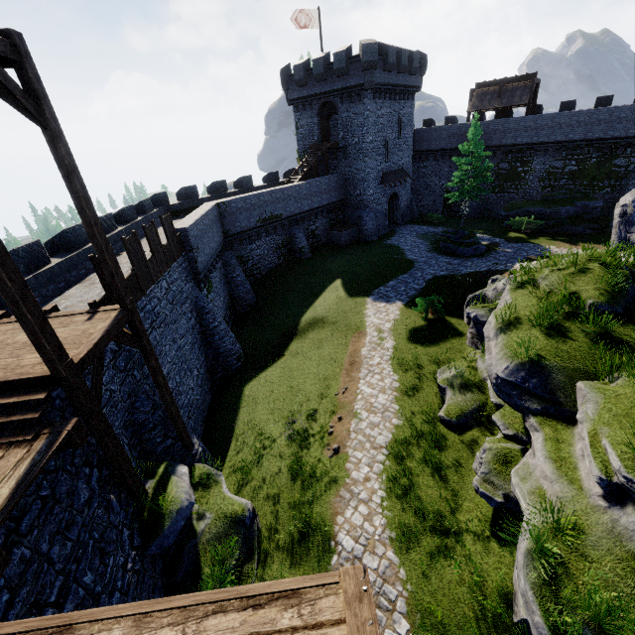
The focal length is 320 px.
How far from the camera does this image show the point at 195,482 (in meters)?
11.0

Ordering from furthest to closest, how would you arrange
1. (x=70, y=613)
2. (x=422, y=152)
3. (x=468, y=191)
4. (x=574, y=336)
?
(x=422, y=152) > (x=468, y=191) > (x=574, y=336) > (x=70, y=613)

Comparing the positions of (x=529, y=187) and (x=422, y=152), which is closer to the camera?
(x=529, y=187)

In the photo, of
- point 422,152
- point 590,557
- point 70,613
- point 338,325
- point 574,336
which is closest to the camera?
point 70,613

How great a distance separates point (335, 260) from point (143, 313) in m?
20.6

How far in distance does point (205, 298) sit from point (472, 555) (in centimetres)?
1626

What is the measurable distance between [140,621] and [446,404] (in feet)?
37.5

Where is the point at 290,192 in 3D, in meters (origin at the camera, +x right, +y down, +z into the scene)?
(-2.50, -11.40, 29.08)

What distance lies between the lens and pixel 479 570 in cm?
773

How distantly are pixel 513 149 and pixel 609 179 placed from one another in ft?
31.4

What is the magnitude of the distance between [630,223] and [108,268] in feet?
82.4

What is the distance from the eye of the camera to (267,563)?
9453 mm

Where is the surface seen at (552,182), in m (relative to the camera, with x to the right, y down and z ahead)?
(25.59, -14.77, 34.62)

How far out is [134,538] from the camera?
7.58 metres

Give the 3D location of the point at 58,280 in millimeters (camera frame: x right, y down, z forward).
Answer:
(-10336, -1482, 12648)

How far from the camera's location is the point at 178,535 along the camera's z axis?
28.9 ft

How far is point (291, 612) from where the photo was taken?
3.27 m

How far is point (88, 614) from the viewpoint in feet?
11.1

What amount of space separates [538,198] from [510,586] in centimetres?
3675

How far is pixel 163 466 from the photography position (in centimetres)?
980

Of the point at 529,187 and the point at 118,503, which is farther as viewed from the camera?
the point at 529,187

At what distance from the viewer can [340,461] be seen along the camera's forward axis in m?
11.3

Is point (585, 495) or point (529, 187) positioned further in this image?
point (529, 187)
